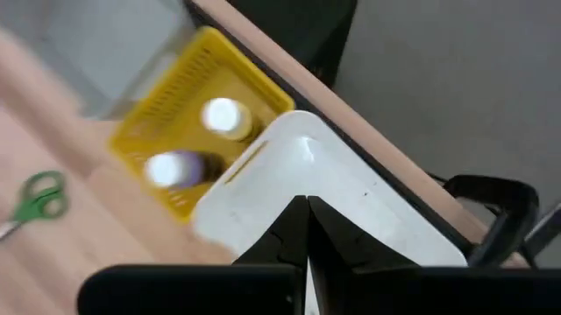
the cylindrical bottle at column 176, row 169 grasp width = 3.0cm.
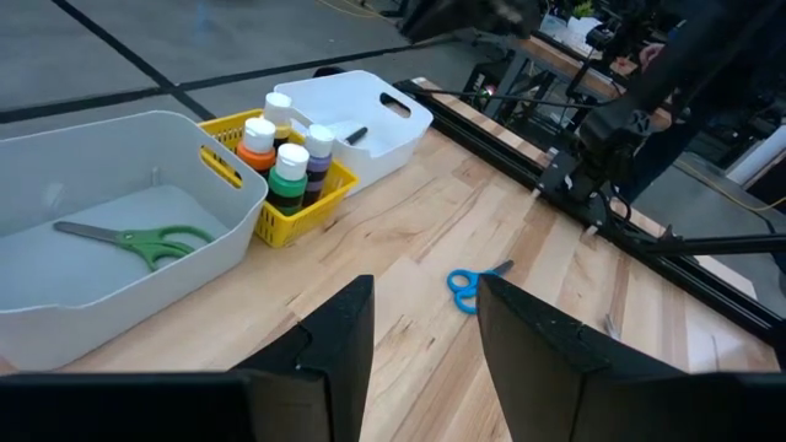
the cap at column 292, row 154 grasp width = 2.6cm.
